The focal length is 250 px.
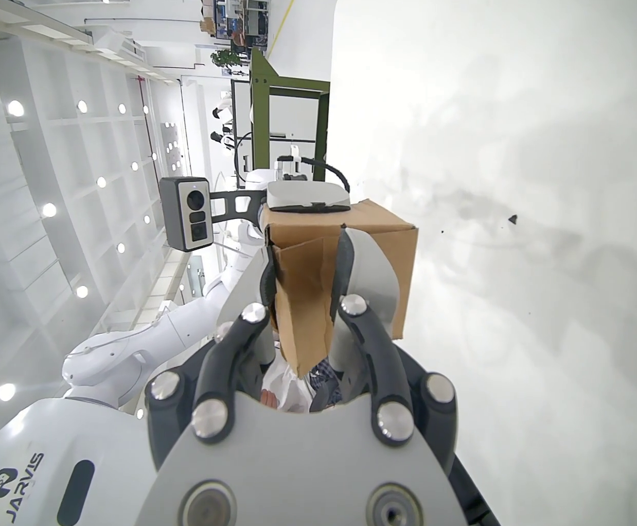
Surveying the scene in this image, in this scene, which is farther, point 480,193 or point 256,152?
point 256,152

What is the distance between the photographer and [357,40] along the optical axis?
38.5 centimetres

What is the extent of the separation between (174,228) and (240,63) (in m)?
5.51

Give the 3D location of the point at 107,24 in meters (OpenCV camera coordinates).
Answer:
(-3.469, -3.888, 3.278)

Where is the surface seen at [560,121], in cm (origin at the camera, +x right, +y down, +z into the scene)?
(16.9, -9.8, 15.1)

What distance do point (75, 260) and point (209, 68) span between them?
4807 mm

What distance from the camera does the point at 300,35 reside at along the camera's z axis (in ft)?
8.26

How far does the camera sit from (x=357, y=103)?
1.377 ft

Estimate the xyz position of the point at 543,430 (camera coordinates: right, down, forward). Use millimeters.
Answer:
(184, 137, 187)

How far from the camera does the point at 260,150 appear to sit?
0.83 m

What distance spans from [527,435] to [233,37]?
5.80 m

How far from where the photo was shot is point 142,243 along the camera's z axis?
546.6cm

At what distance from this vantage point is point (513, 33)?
0.542ft

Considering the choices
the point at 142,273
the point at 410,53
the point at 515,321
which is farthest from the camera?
the point at 142,273

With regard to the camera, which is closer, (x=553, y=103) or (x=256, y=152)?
(x=553, y=103)

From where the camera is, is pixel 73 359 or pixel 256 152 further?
pixel 256 152

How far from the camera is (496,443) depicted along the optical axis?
235 mm

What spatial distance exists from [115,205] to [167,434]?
6216 mm

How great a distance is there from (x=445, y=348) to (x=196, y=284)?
262.12 inches

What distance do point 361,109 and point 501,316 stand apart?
1.253 feet

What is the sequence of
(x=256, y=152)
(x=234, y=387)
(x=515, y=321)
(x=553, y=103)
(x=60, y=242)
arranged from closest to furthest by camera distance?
(x=234, y=387)
(x=553, y=103)
(x=515, y=321)
(x=256, y=152)
(x=60, y=242)

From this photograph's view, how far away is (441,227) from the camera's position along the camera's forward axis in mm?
276

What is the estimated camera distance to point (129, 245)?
4997 mm
